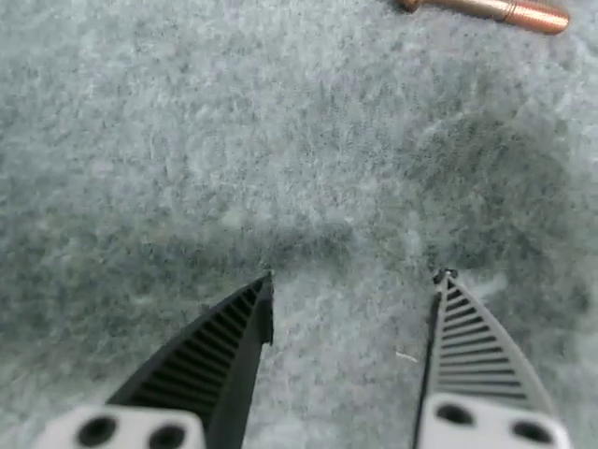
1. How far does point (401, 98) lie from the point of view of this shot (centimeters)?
16.8
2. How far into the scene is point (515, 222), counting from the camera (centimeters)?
16.5
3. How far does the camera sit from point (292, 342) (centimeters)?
14.9
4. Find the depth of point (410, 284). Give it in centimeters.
15.6
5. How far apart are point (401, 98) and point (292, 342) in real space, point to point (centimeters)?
10.3
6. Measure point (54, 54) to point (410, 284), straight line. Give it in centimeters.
15.7
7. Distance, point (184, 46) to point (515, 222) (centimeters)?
14.4
